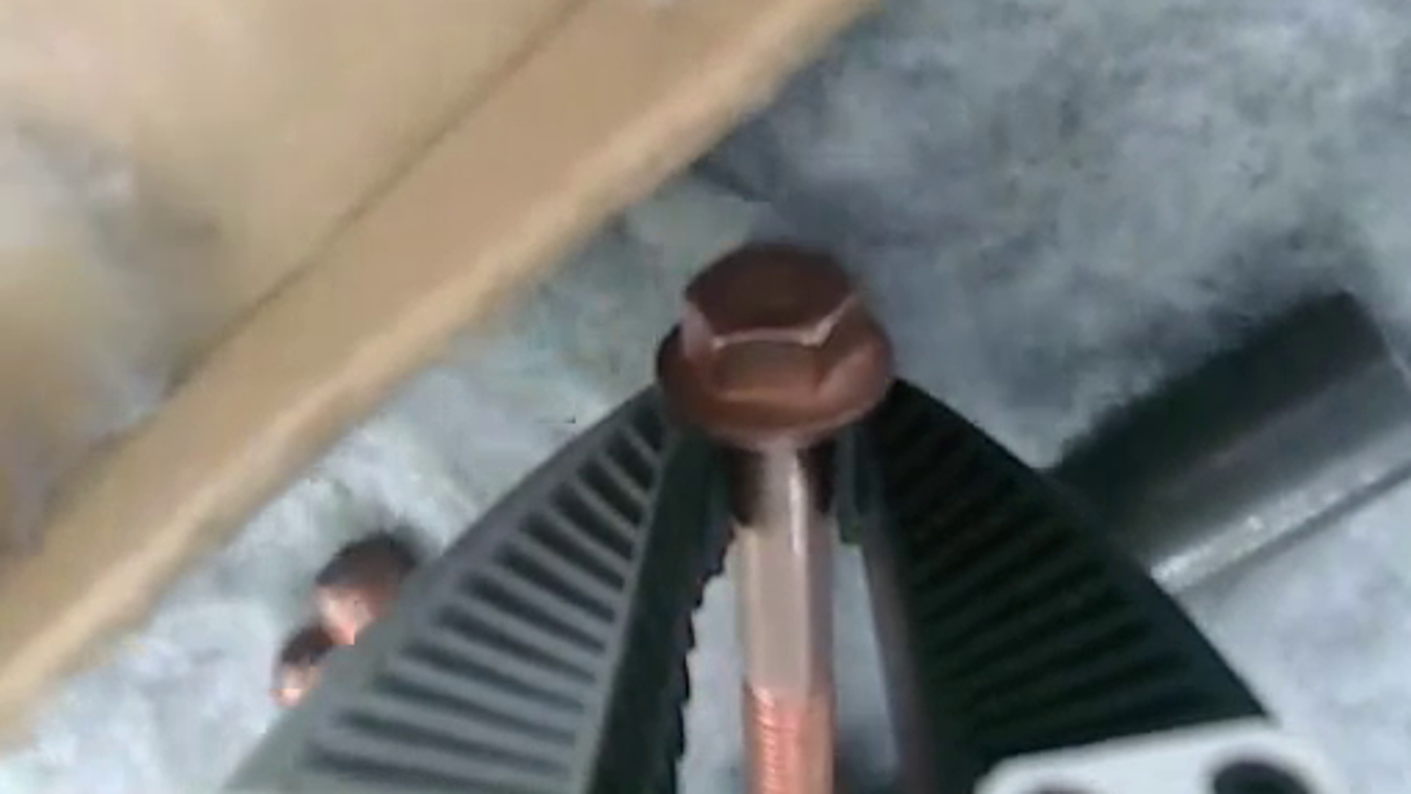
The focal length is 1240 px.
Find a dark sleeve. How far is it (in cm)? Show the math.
Location: (1274, 430)
Edges: (1198, 366), (1300, 534)
Size in the image = √((1300 − 1198)² + (534 − 366)²) = 197 px
Actual size ≈ 1.8 cm
Distance = focal length × actual size ÷ size in the image = 1240 × 1.8 ÷ 197 = 11.3 cm
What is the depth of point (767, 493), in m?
0.112
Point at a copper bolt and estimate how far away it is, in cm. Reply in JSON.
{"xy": [784, 551], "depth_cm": 11.5}
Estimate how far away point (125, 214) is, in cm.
11.7
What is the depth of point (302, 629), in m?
0.137
